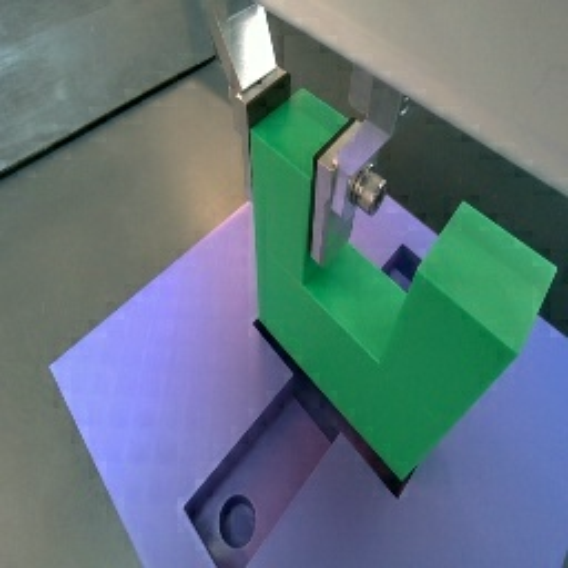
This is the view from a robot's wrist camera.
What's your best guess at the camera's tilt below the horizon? approximately 53 deg
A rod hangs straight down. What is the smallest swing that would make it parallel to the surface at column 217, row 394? approximately 89 deg
